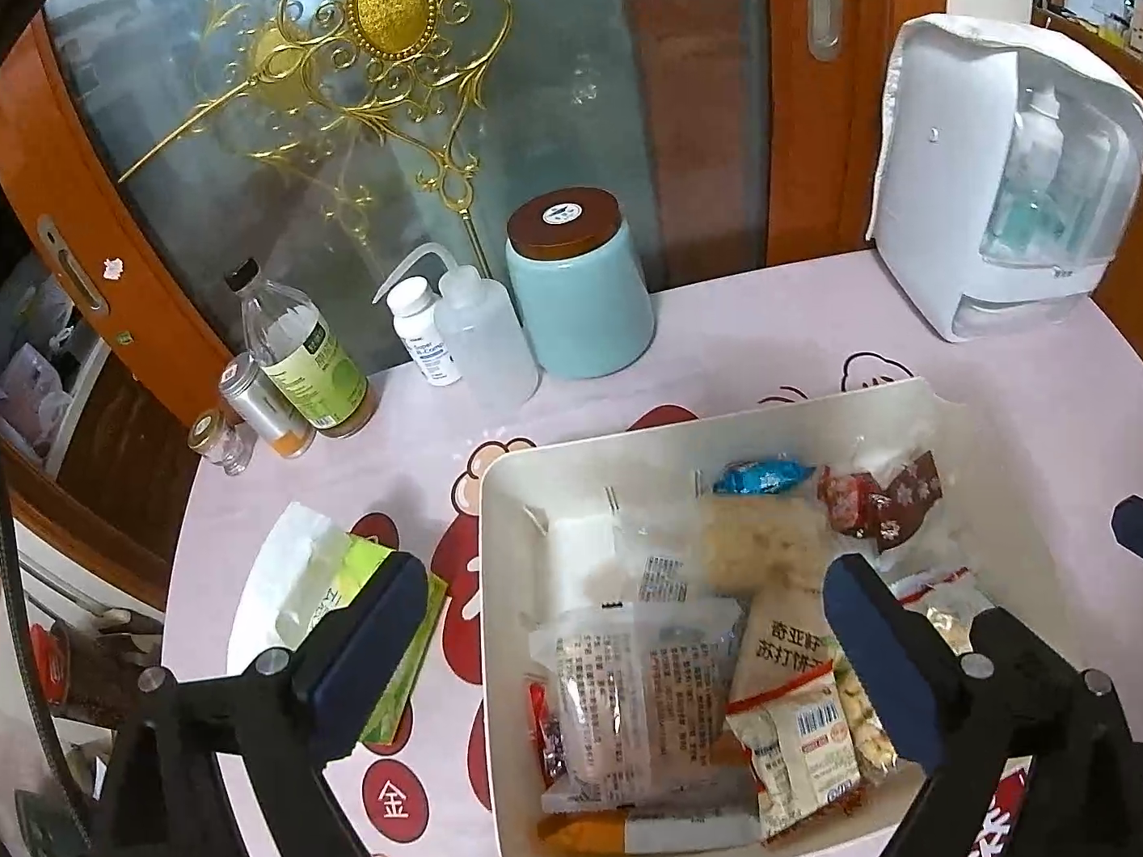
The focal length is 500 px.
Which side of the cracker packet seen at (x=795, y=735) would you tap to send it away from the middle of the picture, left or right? left
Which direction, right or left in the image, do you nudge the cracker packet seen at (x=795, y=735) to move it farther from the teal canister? right
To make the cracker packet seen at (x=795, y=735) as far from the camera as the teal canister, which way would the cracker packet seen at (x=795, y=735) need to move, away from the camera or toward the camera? away from the camera
